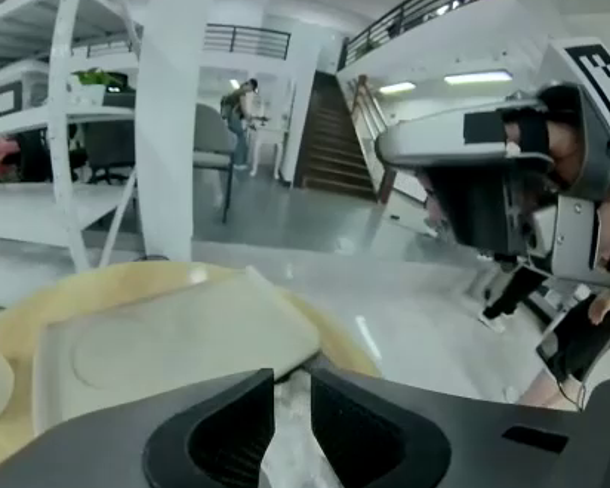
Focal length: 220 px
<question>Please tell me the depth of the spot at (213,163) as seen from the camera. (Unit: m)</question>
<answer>About 1.45 metres.</answer>
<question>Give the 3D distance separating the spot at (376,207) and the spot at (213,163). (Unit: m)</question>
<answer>About 2.17 metres.</answer>
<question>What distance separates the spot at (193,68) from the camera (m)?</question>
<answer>About 0.84 metres.</answer>
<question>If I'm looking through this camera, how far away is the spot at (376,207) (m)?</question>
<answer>About 2.93 metres.</answer>
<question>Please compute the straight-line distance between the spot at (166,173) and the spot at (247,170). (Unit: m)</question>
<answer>About 2.70 metres.</answer>
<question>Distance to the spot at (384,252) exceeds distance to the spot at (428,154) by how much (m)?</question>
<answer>About 1.62 metres.</answer>
